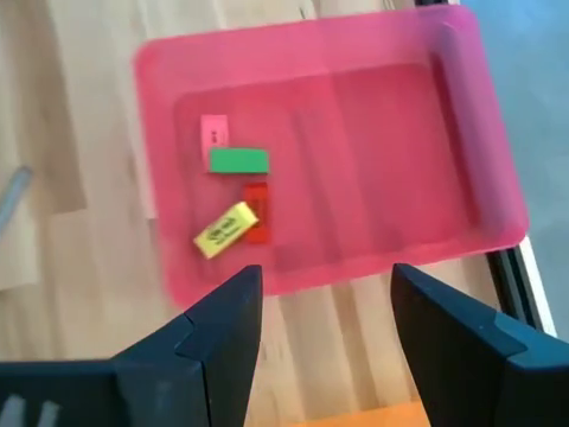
The spot at pixel <532, 310> is how far from the camera?
a) 0.173 m
b) 0.313 m
c) 1.024 m
d) 0.566 m
b)
What's the depth of the spot at pixel <110, 265> in this frame?
a) 0.700 m
b) 0.310 m
c) 0.466 m
b)
Does the spot at pixel <558, 150> fall at a range of less than 1 m from the camera?
a) No
b) Yes
a)
Report the depth value at the spot at pixel <177, 341>.
a) 0.045 m
b) 0.090 m
c) 0.126 m
d) 0.064 m
d)
Next, the distance between the spot at pixel <532, 310> and the spot at pixel <274, 38>.
a) 1.636 m
b) 0.932 m
c) 0.531 m
d) 0.302 m
d)
Give me the depth of the spot at pixel <230, 62>.
a) 0.436 m
b) 0.221 m
c) 0.612 m
d) 0.311 m
d)
Distance of the spot at pixel <228, 89> relative to the spot at pixel <177, 341>?
a) 0.146 m
b) 0.303 m
b)
How far is the spot at pixel <274, 38> from where the picture was taken?
a) 0.061 m
b) 0.290 m
c) 0.635 m
d) 0.133 m
b)
